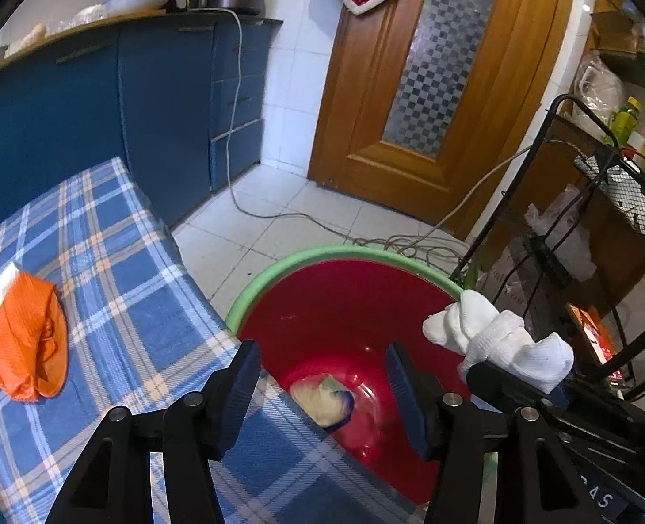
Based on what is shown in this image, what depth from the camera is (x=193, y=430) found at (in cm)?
5.8

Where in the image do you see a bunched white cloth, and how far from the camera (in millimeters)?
(495,339), 113 millimeters

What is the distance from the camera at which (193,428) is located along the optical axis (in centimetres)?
5.9

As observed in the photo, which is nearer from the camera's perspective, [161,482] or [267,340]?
[161,482]

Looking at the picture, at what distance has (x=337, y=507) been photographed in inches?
3.70

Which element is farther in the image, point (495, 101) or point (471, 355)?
point (495, 101)

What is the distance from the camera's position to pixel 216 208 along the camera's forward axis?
108.9cm

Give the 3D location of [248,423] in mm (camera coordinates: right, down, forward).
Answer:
(-39, 83, 119)

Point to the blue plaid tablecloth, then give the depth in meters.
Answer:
(110, 282), 0.158 meters

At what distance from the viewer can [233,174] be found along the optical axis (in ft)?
3.893

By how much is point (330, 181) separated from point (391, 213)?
33.5 cm

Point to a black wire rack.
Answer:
[550,258]

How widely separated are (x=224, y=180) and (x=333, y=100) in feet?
1.940

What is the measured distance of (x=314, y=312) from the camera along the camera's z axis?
0.960 ft

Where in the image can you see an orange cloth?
(22,339)

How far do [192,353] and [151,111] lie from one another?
0.783 m

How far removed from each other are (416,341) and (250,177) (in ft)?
3.967

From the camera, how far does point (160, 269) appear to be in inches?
6.90

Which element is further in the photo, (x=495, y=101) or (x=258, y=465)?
(x=495, y=101)

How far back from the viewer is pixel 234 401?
0.262ft

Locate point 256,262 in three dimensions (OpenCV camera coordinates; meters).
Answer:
(-0.230, 0.002, 0.935)

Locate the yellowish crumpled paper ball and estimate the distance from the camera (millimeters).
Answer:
(321,401), 343 millimeters
